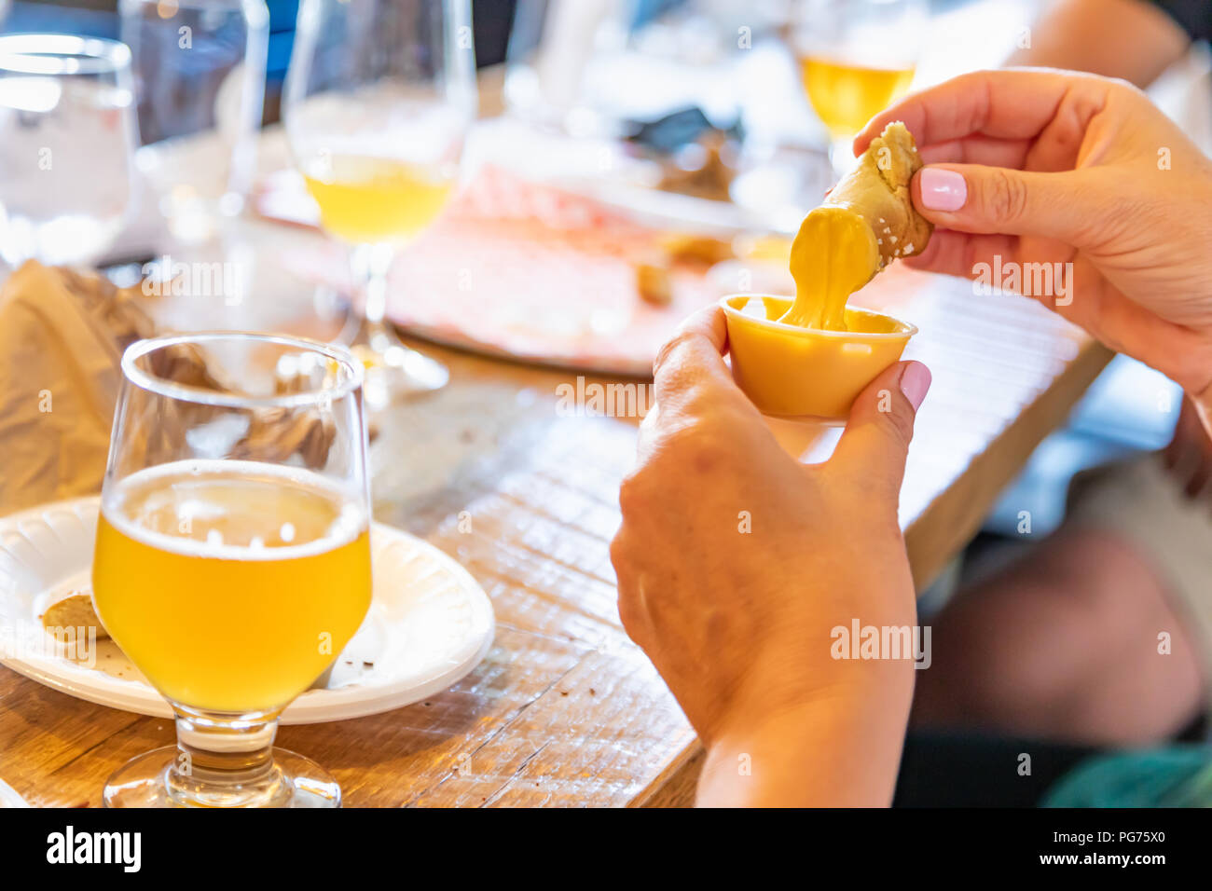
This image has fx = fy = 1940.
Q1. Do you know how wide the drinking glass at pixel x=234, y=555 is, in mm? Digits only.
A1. 75

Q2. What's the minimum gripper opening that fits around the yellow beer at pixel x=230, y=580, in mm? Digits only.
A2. 75

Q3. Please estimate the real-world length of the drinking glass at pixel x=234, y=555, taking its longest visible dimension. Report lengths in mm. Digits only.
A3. 129

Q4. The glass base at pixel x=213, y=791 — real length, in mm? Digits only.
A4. 66

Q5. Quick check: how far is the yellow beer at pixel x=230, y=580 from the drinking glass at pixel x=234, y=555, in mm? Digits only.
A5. 7

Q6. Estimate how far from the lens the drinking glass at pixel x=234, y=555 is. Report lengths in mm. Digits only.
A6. 521

